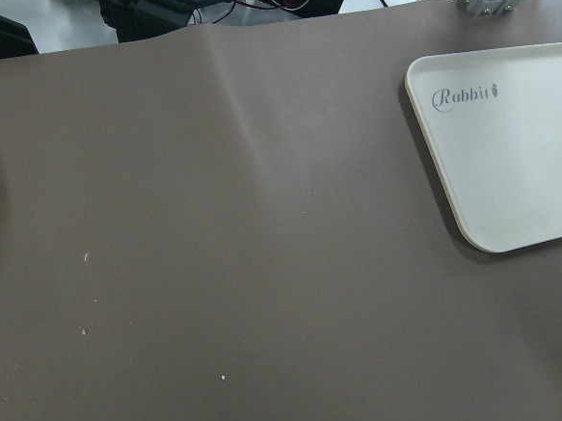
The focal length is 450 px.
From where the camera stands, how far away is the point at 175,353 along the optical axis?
35.6 centimetres

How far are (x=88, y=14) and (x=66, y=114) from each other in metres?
0.23

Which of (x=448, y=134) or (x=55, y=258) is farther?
(x=448, y=134)

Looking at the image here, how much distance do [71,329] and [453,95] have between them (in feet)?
1.44

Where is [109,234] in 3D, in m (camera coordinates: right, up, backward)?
(-0.145, -0.020, -0.377)

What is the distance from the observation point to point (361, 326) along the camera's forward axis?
15.41 inches

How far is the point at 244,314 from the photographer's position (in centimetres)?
37.6

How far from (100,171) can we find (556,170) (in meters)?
0.47

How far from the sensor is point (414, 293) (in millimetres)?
411

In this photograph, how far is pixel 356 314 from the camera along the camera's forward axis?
0.39 m

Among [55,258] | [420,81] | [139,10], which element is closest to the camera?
[55,258]

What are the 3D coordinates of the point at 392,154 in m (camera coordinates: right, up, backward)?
(0.113, 0.057, -0.456)

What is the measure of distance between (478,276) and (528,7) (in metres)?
0.37

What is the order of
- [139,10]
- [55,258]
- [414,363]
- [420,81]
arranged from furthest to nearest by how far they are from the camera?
[420,81] → [139,10] → [414,363] → [55,258]

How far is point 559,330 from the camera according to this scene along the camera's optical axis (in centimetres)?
42.6

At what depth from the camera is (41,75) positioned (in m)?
0.41

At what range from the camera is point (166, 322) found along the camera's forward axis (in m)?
0.36

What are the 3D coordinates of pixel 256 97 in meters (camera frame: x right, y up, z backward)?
(-0.024, 0.112, -0.447)

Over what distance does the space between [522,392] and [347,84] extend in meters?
0.34

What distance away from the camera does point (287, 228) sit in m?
0.41

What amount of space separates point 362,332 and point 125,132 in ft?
0.91

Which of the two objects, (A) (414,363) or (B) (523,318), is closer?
(A) (414,363)

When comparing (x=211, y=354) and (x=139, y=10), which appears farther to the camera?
(x=139, y=10)
